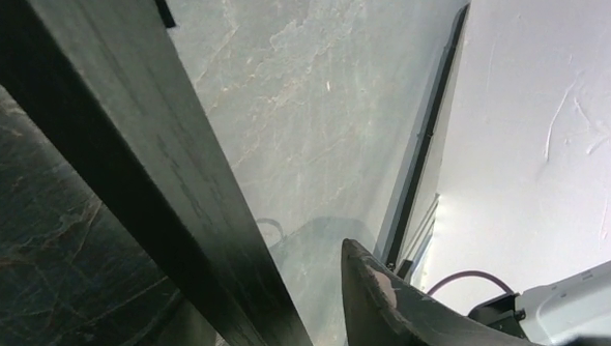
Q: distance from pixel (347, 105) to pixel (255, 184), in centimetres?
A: 9 cm
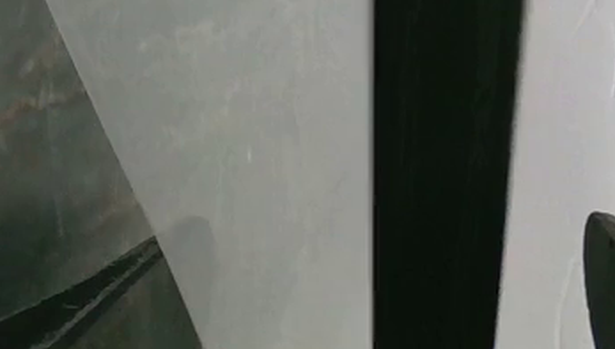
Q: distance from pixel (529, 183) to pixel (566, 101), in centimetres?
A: 8 cm
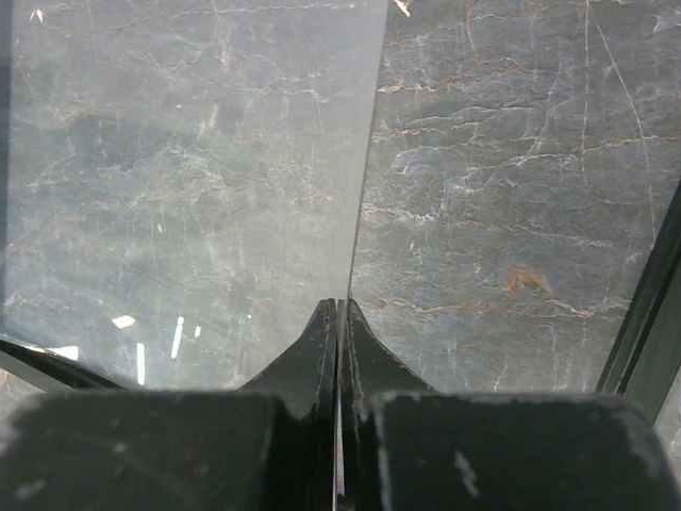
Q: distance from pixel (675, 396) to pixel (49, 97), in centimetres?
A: 39 cm
